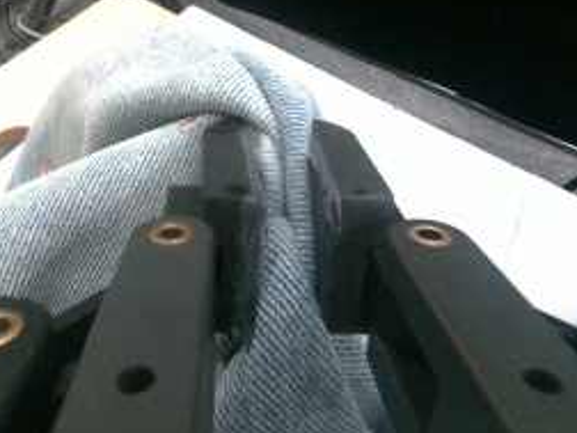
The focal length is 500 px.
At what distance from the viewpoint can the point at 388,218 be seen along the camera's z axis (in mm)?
88

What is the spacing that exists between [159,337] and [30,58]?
1.722ft

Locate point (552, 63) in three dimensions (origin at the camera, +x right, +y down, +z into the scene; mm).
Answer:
(576, -337, 1141)

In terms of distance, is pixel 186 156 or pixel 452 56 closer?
pixel 186 156

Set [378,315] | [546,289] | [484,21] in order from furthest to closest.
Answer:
[484,21], [546,289], [378,315]

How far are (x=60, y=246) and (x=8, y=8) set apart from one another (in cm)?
175.2

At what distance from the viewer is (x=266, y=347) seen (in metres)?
0.090

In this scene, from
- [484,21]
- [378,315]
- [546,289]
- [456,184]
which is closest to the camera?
[378,315]

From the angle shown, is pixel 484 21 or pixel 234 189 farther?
pixel 484 21

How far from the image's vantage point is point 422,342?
0.231ft

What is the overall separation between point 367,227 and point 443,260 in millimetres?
15

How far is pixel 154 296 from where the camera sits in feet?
0.213

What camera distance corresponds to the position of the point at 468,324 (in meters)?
0.065

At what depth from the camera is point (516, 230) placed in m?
0.458

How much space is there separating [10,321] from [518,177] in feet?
1.653

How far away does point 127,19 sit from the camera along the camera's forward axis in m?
0.554

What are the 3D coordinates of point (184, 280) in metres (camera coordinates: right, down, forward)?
(-0.015, 0.009, 0.068)

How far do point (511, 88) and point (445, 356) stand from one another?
1.301 m

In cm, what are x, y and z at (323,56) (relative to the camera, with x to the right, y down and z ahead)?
(10.3, -48.2, 150.4)

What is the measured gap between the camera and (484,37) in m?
1.162

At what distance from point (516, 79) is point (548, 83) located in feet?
0.218

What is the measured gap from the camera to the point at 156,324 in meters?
0.061

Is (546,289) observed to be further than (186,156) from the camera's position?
Yes
